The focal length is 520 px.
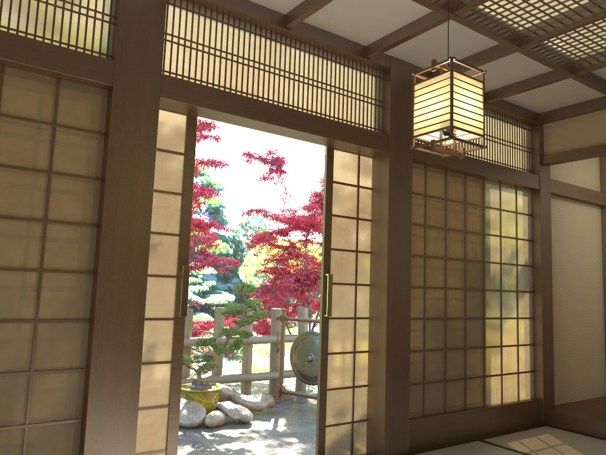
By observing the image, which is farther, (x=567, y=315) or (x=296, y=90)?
(x=567, y=315)

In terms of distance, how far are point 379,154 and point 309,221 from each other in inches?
143

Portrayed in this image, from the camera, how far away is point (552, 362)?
5.04 meters

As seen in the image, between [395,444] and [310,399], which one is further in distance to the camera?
[310,399]

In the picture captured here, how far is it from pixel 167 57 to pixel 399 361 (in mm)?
2618

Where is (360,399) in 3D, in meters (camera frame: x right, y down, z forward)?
(0.42, 1.27, 3.90)

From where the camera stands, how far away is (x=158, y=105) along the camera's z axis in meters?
2.95

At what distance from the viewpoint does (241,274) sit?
33.2 ft

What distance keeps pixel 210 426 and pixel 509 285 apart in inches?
119

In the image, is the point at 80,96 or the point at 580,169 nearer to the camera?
the point at 80,96

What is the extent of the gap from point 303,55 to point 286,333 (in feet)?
24.2

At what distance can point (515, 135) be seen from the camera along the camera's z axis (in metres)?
5.12

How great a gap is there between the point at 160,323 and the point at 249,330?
131 inches

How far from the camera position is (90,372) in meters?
2.64

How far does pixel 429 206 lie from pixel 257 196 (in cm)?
636

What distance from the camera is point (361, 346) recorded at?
155 inches

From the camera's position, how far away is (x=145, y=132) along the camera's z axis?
114 inches

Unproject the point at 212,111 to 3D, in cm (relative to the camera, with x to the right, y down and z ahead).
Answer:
(-55, -70, 318)

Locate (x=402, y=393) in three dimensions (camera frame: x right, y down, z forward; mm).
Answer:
(730, 1223, 3867)

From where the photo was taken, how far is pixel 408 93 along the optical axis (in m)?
4.15

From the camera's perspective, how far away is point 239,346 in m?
5.49

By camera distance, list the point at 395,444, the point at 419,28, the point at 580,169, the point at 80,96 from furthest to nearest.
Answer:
the point at 580,169
the point at 395,444
the point at 419,28
the point at 80,96

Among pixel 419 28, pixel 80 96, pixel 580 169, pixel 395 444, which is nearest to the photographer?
pixel 80 96
